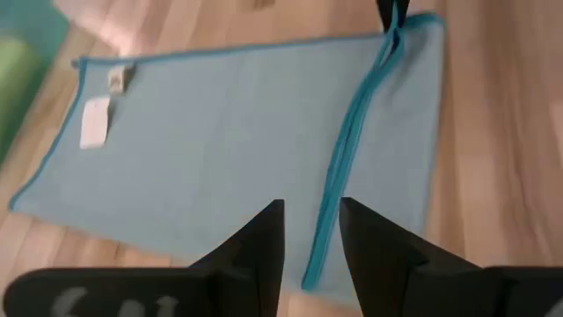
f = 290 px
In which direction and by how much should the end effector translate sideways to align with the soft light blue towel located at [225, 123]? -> From here, 2.2 in left.
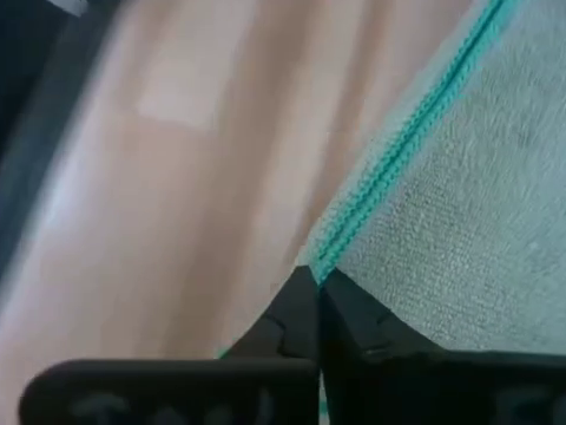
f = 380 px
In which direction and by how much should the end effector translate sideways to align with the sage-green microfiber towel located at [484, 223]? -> From here, 2.4 in right.
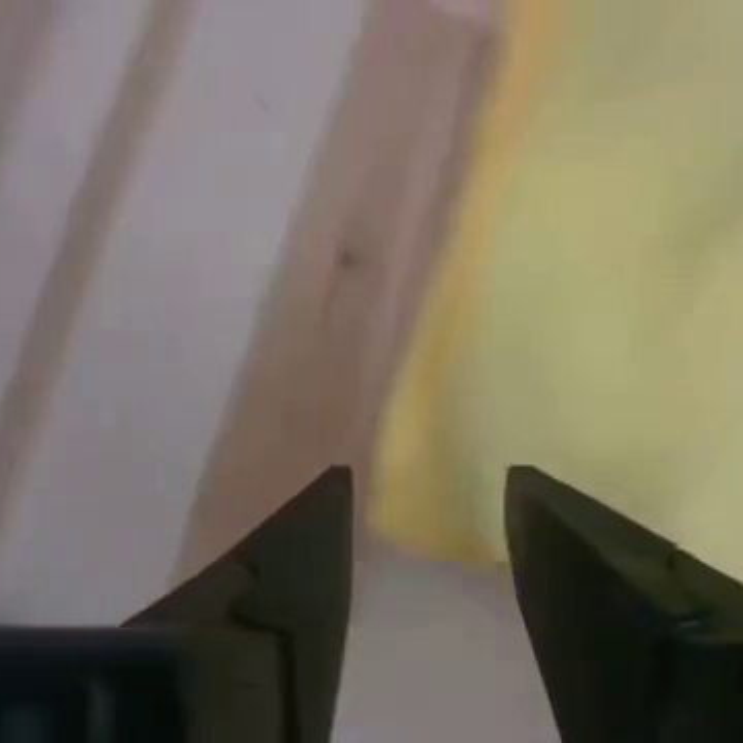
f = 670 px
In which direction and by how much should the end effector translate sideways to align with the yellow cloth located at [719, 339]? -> From here, 2.6 in right.
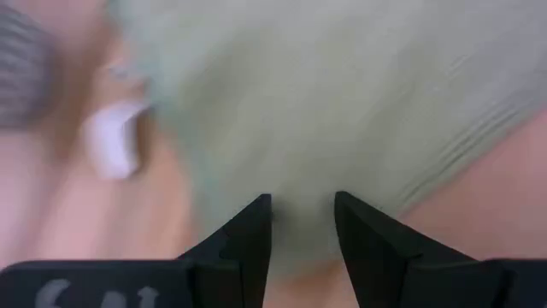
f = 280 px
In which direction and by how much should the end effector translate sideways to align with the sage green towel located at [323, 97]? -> From here, 0.4 in right.
